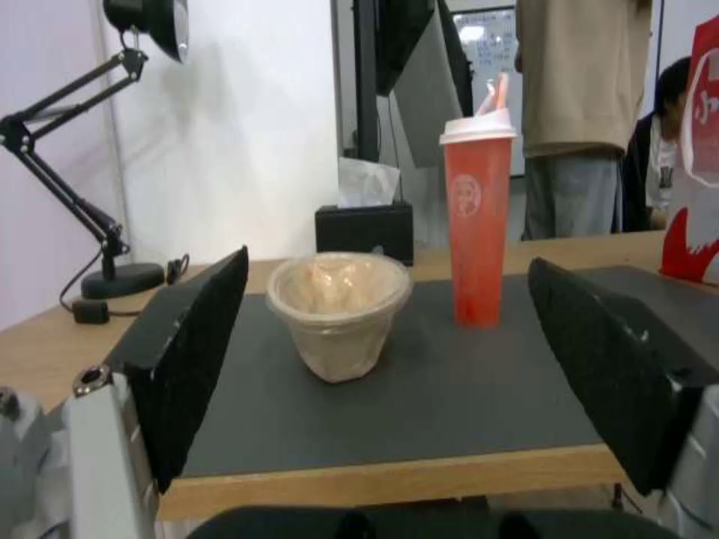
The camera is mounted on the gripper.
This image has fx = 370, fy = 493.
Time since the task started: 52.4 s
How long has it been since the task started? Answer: 52.4 s
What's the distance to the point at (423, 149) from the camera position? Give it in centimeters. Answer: 207.2
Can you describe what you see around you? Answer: I see a wooden table with a dark grey mat on it, and my two black gripper fingers reach in from either side. A pale bowl-shaped container and some other items sit on the table, including a black desk lamp at the left. In the background there are people and a whiteboard with writing on it.
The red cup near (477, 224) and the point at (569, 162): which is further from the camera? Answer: point at (569, 162)
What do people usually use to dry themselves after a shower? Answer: A towel
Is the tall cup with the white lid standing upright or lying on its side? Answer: It is standing upright.
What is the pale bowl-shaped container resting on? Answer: The dark grey mat
